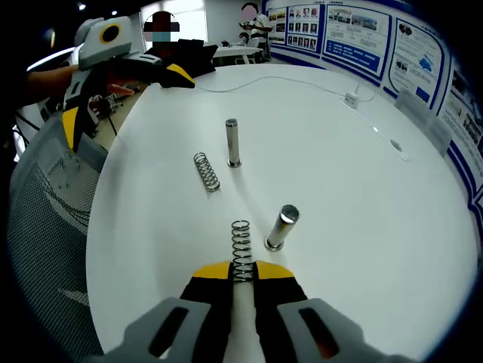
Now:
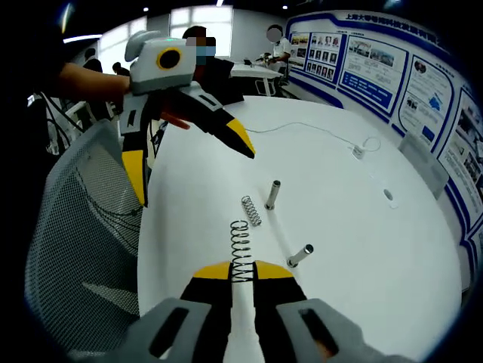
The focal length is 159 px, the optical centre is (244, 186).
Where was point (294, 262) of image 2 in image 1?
[276, 243]
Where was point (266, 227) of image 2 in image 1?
[228, 191]
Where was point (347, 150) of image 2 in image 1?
[338, 100]
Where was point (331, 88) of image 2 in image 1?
[315, 57]
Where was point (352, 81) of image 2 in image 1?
[337, 48]
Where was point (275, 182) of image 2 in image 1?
[229, 121]
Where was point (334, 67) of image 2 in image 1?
[316, 37]
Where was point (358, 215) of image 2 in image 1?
[365, 167]
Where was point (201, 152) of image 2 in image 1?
[159, 122]
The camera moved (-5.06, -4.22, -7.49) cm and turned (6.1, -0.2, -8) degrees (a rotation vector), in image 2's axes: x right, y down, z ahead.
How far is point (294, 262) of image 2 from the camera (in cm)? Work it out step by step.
Same point in image 1: (276, 243)
Lens distortion: too large to triangulate
Estimated depth: about 19.0 cm
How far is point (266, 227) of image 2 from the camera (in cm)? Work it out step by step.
Same point in image 1: (228, 191)
Lens distortion: small
Corrected for the turn = (228, 191) rotated by (-6.1, 0.2, 8) degrees = (227, 206)
Shift in x = 227 - 266 = -39 px
Pixels from centre = 227 - 244 = -17 px
Depth = (focal length * move right - pixels from centre * move ahead) / shift = (159 * (-5.06) - (-17) * (-7.49)) / (-39) = (-804.54 - 127.33) / (-39) = -931.87 / (-39) = 23.9 cm
